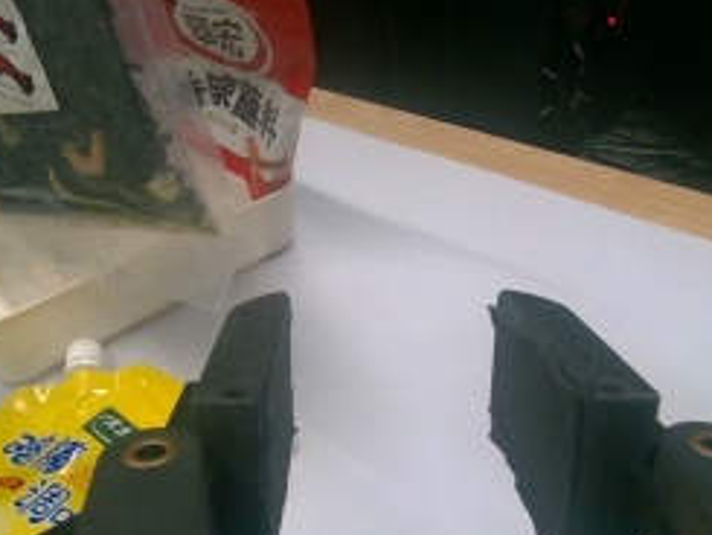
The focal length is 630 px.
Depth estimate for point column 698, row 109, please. approx. 1.787 m
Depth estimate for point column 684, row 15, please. approx. 1.739 m
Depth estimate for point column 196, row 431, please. approx. 0.070 m
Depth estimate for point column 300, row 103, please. approx. 0.369 m
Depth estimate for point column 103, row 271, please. approx. 0.345 m
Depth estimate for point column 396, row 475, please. approx. 0.285 m
